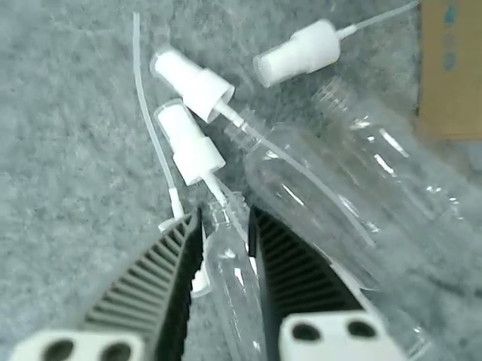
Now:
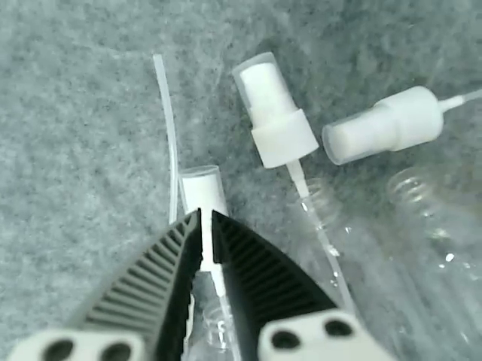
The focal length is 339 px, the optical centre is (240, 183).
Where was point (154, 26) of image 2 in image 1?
[117, 11]
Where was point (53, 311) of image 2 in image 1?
[53, 261]
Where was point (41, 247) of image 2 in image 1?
[41, 199]
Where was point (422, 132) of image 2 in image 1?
[327, 54]
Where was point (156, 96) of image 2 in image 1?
[124, 59]
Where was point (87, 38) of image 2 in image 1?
[69, 25]
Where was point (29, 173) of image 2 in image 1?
[30, 135]
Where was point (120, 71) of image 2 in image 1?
[95, 44]
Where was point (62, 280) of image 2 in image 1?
[60, 228]
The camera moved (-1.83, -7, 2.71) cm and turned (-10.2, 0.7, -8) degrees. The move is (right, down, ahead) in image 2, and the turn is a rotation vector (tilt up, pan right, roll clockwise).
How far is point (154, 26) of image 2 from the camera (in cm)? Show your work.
Same point in image 1: (117, 11)
Lens distortion: small
With the camera's turn undone = (117, 11) rotated by (10.2, -0.7, 8) degrees = (130, -93)
Disparity in y = -93 - 26 = -119 px
Pixels from centre = -93 - 183 = -276 px
Depth = (focal length * move down - pixels from centre * move ahead) / disparity = (339 * (-7) - (-276) * 2.71) / (-119) = (-2373 - (-747.96)) / (-119) = -1625.04 / (-119) = 13.7 cm
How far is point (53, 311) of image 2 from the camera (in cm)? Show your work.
Same point in image 1: (53, 261)
Lens distortion: small
With the camera's turn undone = (53, 261) rotated by (10.2, -0.7, 8) degrees = (46, 173)
Disparity in y = 173 - 311 = -138 px
Pixels from centre = 173 - 183 = -10 px
Depth = (focal length * move down - pixels from centre * move ahead) / disparity = (339 * (-7) - (-10) * 2.71) / (-138) = (-2373 - (-27.1)) / (-138) = -2345.9 / (-138) = 17.0 cm
